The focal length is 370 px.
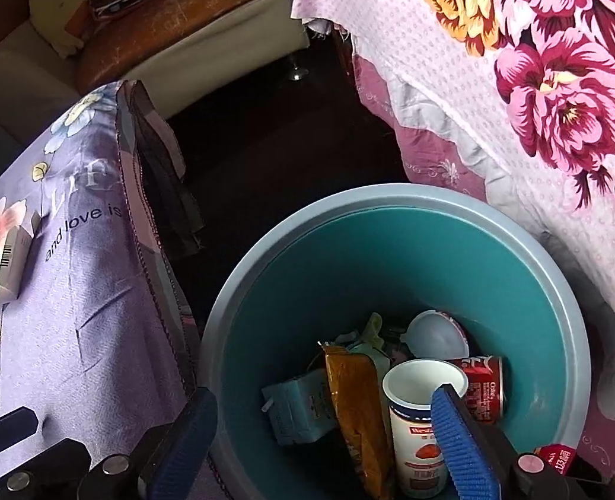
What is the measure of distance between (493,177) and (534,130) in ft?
0.37

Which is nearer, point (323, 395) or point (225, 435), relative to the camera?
point (225, 435)

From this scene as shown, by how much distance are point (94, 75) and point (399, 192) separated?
94.6 centimetres

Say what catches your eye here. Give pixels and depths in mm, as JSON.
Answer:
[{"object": "sofa", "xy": [141, 36], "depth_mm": 768}, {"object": "teal bin", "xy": [556, 344], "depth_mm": 171}, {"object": "white lid", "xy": [435, 333], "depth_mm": 356}, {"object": "orange snack bag", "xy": [360, 416], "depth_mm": 245}, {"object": "white strawberry yogurt cup", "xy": [417, 422], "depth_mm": 216}, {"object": "red soda can", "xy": [485, 386], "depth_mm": 248}]

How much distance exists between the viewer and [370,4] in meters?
0.36

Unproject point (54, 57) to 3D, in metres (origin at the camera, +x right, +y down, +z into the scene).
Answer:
(-0.784, -0.633, 0.817)

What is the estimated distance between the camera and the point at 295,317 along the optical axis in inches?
11.35

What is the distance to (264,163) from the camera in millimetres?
982

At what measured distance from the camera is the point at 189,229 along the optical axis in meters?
0.65

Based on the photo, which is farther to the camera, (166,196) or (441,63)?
(166,196)

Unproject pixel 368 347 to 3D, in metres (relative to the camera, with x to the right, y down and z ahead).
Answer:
(0.055, 0.088, 0.320)

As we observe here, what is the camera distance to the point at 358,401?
0.813 feet

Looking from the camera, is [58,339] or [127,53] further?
[127,53]

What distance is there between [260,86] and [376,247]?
105.6 centimetres

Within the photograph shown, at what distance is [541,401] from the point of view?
185mm

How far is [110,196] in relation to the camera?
264 millimetres

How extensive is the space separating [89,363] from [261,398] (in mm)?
132

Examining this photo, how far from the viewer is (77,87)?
2.606ft
